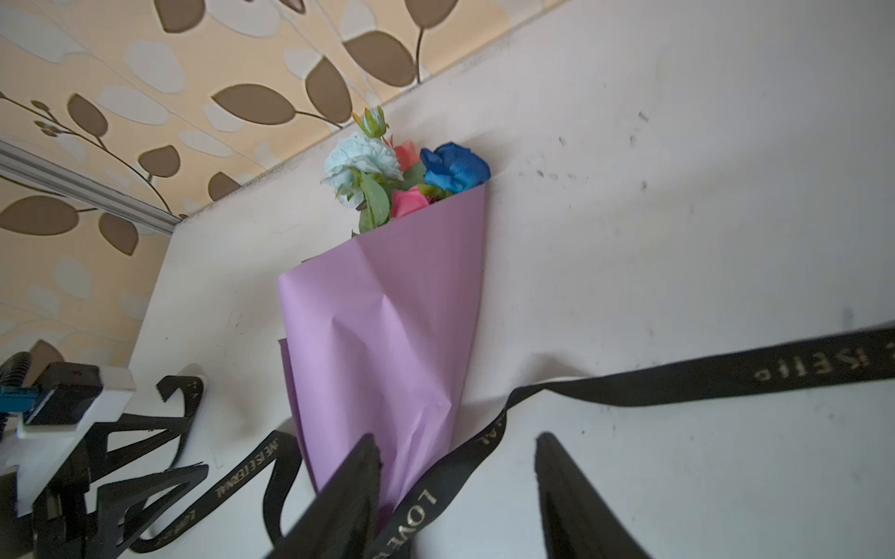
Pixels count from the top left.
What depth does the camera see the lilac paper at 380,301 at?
22.5cm or so.
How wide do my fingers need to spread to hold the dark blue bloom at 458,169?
That'd be about 5.8cm.
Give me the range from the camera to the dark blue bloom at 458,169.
I'd estimate 29.6cm.
